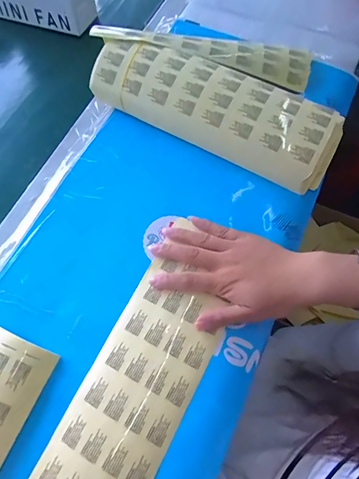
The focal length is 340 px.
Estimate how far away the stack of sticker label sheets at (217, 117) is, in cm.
44.6
